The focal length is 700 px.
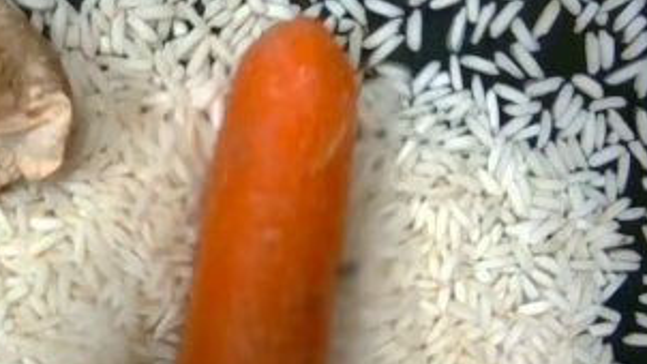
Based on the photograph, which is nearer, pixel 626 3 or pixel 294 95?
pixel 294 95

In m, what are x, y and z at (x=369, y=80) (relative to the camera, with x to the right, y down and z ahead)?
(0.007, -0.017, 0.118)

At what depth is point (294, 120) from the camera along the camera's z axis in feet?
0.33

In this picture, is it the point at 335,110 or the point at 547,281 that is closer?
the point at 335,110

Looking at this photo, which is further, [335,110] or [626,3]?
[626,3]

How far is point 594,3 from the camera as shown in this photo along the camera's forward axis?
0.12 meters

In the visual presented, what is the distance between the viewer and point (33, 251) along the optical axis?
110 millimetres

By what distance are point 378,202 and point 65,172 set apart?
0.05 m

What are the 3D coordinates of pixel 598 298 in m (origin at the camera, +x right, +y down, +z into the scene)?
(0.049, 0.022, 0.133)

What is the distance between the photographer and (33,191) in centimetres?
10.9

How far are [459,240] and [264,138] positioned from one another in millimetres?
44

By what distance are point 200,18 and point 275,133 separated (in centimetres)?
2.6

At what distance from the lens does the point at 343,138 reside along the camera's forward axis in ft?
0.34

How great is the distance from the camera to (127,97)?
110 millimetres

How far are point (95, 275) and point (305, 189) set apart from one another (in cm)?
4.1

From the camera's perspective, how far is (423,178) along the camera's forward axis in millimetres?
122

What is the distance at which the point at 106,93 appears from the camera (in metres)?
0.11

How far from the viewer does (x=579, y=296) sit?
13.2cm

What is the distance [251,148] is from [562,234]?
0.202ft

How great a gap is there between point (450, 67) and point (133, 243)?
0.198 feet

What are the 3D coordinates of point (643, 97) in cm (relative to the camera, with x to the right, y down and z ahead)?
(5.4, -1.4, 12.8)
